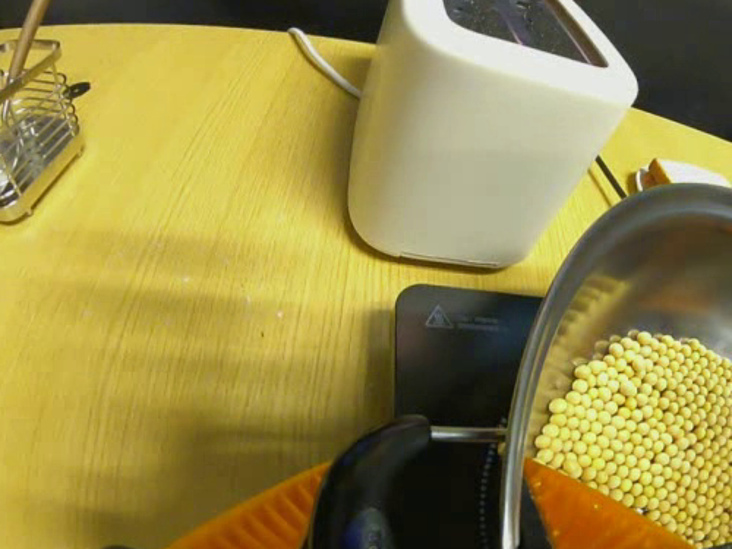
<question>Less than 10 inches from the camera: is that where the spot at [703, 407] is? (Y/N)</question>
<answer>Y.</answer>
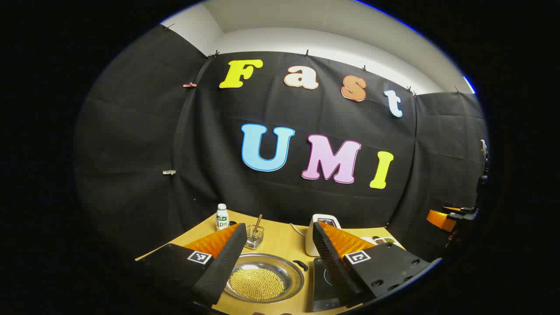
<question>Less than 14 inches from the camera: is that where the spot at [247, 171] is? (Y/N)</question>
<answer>N.</answer>
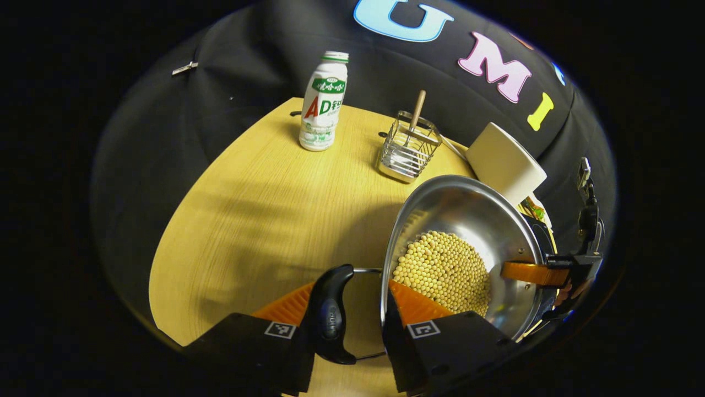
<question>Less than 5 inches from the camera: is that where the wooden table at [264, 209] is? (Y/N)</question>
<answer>N.</answer>
